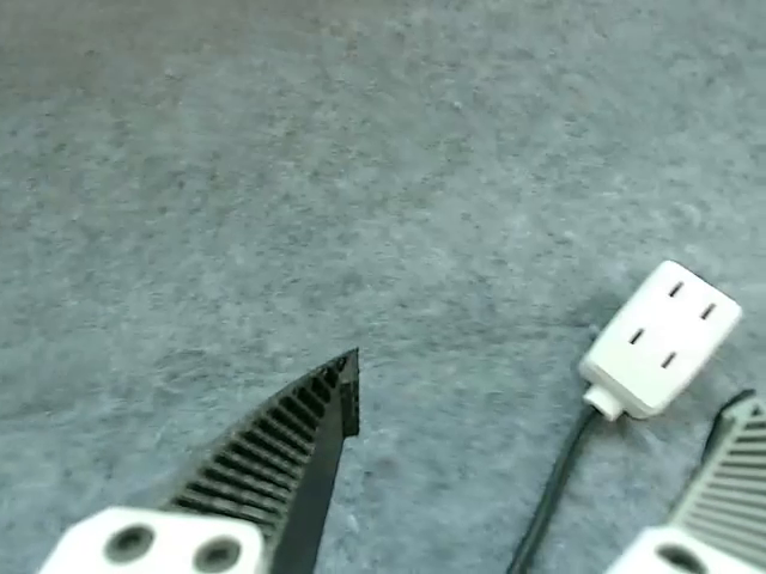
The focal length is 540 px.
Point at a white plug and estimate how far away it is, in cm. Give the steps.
Pixel: (655, 346)
Edges: (602, 412), (705, 283)
Apparent size = sqrt((705 - 602)^2 + (412 - 283)^2) = 165 px
Real size: about 5.7 cm
Depth = focal length * real size / apparent size = 540 * 5.7 / 165 = 18.7 cm
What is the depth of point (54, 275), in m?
0.240
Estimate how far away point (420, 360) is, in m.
0.203
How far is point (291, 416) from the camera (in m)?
0.104
